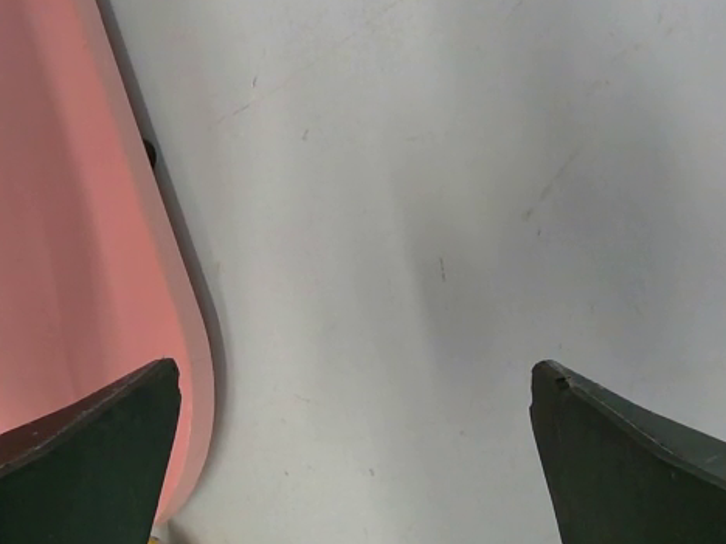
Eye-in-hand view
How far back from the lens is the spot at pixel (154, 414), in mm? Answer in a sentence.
The estimated depth of the spot at pixel (154, 414) from the camera is 129 mm.
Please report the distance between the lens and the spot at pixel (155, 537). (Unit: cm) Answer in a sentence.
The estimated depth of the spot at pixel (155, 537) from the camera is 32.5 cm.
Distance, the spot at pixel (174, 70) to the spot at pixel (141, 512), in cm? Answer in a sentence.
The estimated distance from the spot at pixel (141, 512) to the spot at pixel (174, 70) is 24.9 cm.
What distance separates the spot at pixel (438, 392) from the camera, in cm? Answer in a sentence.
In this image, the depth of the spot at pixel (438, 392) is roughly 24.0 cm.
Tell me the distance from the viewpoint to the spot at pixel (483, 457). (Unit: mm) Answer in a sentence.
The distance between the lens and the spot at pixel (483, 457) is 231 mm.
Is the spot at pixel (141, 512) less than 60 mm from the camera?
No.
